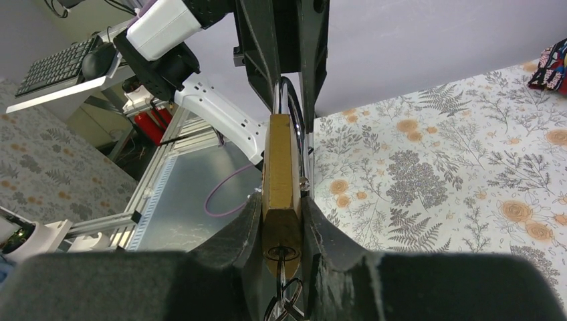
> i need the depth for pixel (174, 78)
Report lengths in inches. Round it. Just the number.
19
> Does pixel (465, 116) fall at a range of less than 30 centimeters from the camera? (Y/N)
N.
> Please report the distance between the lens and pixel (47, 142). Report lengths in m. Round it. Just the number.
1.88
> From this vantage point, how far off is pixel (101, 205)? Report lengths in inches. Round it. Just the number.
83
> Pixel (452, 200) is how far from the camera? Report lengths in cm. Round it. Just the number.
50
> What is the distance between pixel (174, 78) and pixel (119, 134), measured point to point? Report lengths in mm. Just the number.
2833
